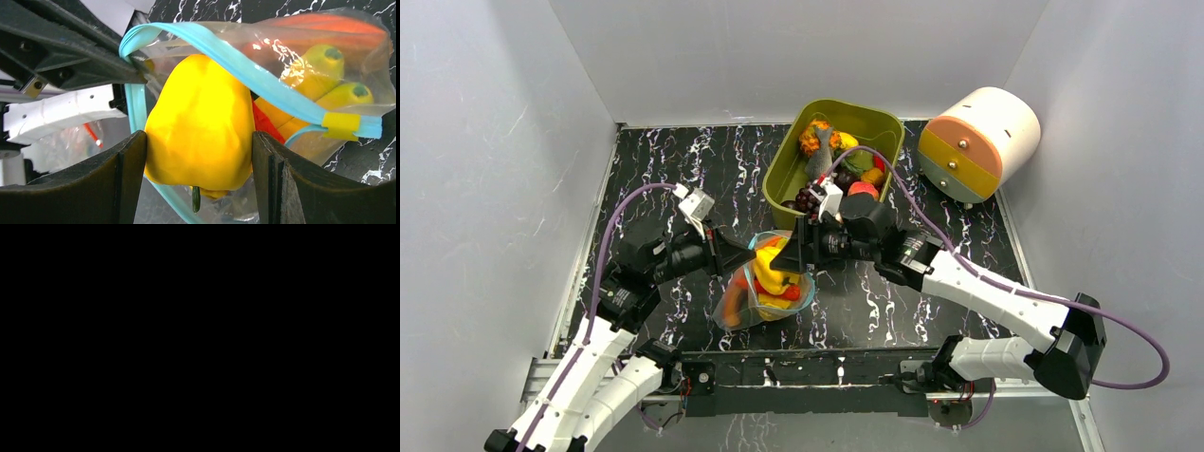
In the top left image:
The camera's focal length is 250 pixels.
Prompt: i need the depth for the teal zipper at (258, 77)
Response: The picture puts the teal zipper at (258, 77) at a depth of 0.134 m.

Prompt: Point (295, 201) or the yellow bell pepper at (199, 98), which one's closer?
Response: Comparing the yellow bell pepper at (199, 98) and point (295, 201), the smaller distance from the camera belongs to point (295, 201).

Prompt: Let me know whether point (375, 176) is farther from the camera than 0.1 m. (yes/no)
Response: yes

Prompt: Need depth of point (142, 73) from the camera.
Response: By my estimate, point (142, 73) is 0.160 m from the camera.

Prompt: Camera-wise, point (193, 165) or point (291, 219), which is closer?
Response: Of point (193, 165) and point (291, 219), the one in front from the camera's view is point (291, 219).

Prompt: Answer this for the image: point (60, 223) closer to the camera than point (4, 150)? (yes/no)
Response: yes

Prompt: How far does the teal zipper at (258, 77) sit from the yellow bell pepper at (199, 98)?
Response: Taking depth into account, the yellow bell pepper at (199, 98) and the teal zipper at (258, 77) are 0.035 m apart.

